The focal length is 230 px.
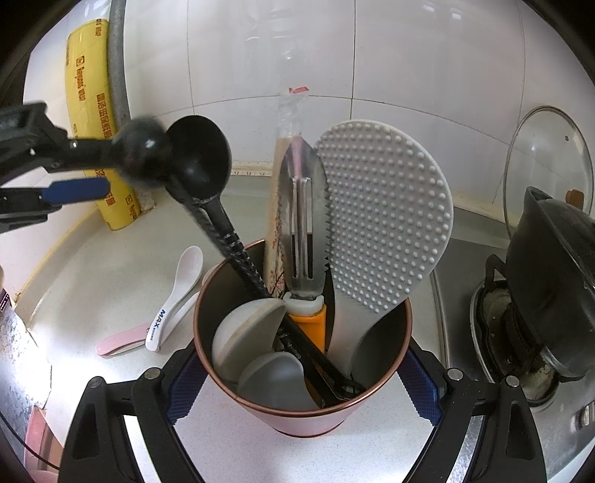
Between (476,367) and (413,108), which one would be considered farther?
(413,108)

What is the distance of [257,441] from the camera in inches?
5.44

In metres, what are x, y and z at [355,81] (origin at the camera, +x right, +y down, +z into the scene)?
(0.081, -0.257, 0.254)

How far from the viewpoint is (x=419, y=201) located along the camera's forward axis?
0.187 ft

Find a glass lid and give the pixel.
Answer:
(547, 159)

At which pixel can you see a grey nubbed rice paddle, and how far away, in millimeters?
(383, 222), 69 millimeters

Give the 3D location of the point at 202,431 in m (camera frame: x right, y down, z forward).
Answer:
(-0.083, 0.148, 0.140)

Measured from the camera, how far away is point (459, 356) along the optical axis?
176mm

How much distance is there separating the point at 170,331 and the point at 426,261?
0.242m

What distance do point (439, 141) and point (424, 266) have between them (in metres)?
0.336

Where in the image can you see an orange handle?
(314,328)

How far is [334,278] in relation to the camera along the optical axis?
9.4 cm

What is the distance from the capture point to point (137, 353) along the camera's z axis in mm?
188

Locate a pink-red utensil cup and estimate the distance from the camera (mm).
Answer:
(305, 415), 63 mm

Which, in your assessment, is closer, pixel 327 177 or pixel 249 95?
pixel 327 177

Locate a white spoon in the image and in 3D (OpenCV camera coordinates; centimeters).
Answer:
(174, 297), at (-14.8, 4.7, 24.1)

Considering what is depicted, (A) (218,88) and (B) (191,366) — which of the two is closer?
(B) (191,366)

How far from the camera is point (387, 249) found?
0.235 feet

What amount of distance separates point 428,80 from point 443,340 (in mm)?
346

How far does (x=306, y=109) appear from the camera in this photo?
306 mm

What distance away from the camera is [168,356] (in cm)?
18.9

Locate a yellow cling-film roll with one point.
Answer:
[90,93]

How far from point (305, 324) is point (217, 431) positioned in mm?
142
